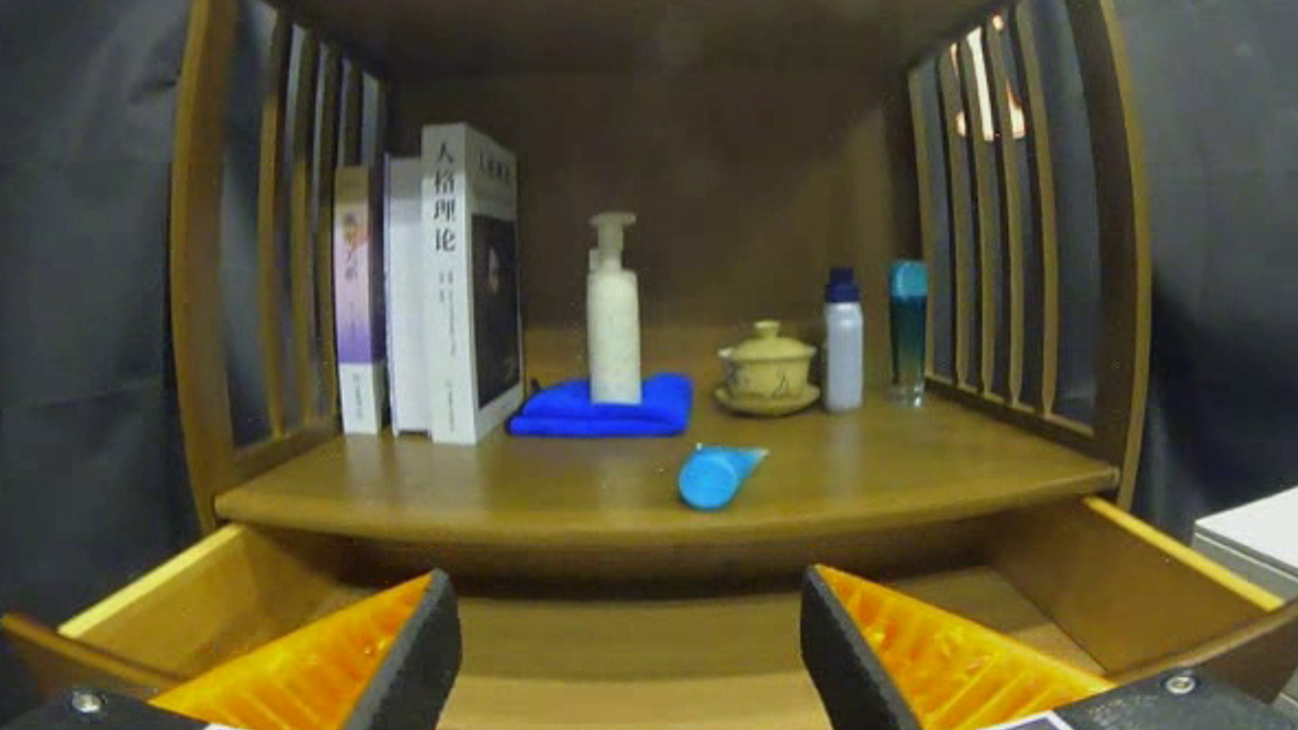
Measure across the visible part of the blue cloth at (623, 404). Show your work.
Real span ~ 13.2 cm
Edges: (520, 408), (688, 403)
Span in pixels = sqrt((688 - 520)**2 + (408 - 403)**2) = 168 px
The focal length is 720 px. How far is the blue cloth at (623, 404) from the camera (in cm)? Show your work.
Distance from the camera = focal length * real span / span in pixels = 720 * 13.2 / 168 = 56.6 cm
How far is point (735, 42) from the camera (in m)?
0.60
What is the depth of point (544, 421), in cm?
53.6
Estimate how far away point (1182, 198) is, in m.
0.98
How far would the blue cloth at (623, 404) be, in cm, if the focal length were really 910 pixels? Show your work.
Distance from the camera = focal length * real span / span in pixels = 910 * 13.2 / 168 = 71.5 cm
